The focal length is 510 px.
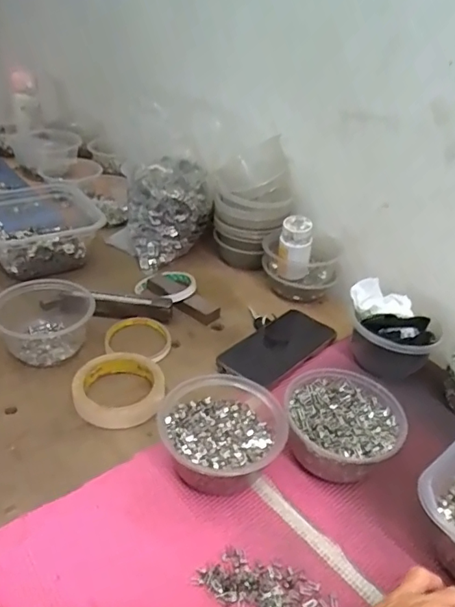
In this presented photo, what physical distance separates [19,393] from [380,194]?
20.06 inches

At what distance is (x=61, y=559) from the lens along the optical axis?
0.403 metres

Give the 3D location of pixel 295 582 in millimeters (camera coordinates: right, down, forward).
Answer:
(54, 220, 403)

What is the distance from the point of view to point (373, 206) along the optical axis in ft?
2.265

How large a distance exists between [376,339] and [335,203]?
227mm

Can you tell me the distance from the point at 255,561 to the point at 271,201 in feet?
1.622

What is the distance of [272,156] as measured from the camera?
2.482 ft

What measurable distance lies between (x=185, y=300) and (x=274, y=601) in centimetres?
40.0

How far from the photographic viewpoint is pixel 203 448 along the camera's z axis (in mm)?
457

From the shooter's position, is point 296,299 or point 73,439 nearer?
point 73,439

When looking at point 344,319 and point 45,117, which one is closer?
point 344,319

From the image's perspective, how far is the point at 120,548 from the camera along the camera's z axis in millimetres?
417

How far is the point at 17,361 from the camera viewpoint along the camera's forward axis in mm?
591

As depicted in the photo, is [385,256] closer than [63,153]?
Yes

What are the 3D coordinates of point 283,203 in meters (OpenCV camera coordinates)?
(0.083, -0.147, 0.752)

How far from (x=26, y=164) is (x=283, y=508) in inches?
34.08

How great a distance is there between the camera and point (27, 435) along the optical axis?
1.703 ft

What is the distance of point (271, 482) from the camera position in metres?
0.475

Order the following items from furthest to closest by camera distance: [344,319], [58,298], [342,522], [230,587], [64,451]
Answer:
[344,319] > [58,298] > [64,451] > [342,522] > [230,587]

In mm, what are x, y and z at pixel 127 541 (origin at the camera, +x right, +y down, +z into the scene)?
(-83, 197, 423)

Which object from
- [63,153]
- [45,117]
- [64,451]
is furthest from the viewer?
[45,117]

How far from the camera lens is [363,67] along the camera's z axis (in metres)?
0.661

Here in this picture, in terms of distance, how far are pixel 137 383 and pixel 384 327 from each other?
0.295 metres
